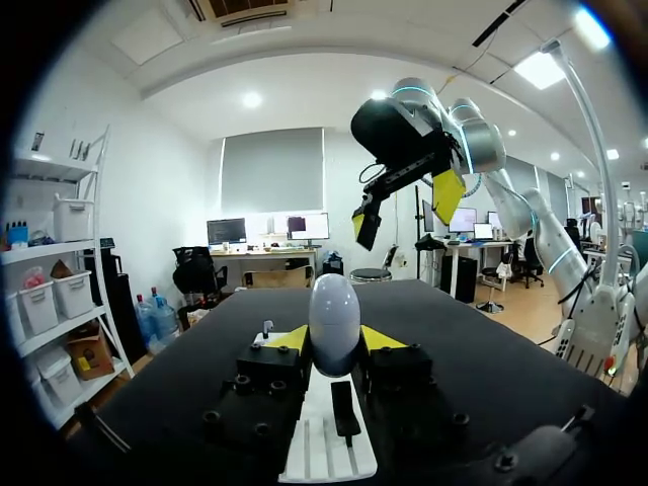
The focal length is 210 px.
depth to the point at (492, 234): 2.4 m
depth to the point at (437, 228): 2.9 m
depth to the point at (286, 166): 2.8 m
